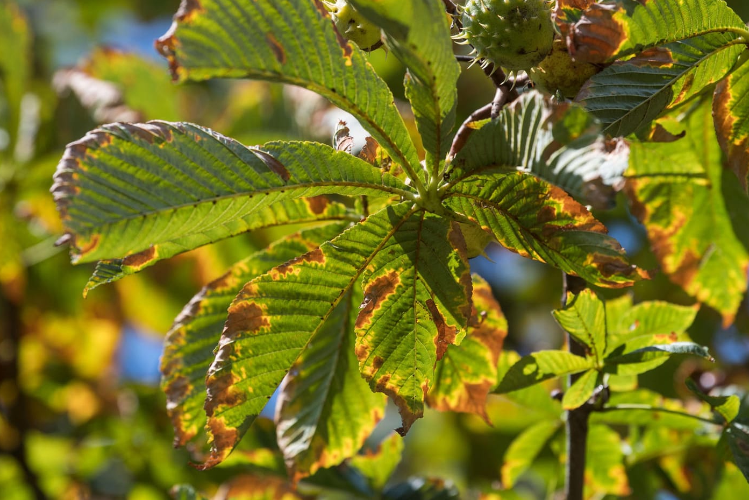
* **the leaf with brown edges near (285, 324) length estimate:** 16.4 centimeters
